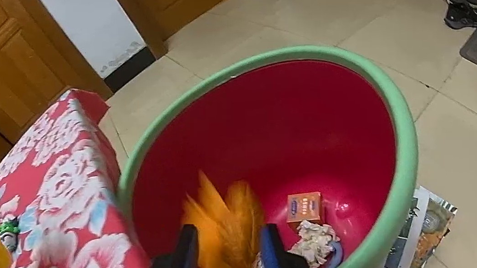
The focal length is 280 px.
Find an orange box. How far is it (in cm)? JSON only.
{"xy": [306, 205], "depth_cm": 37.7}
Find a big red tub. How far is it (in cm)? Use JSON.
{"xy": [295, 119], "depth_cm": 31.2}
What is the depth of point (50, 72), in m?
1.544
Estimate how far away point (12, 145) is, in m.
1.650
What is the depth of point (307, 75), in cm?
25.5
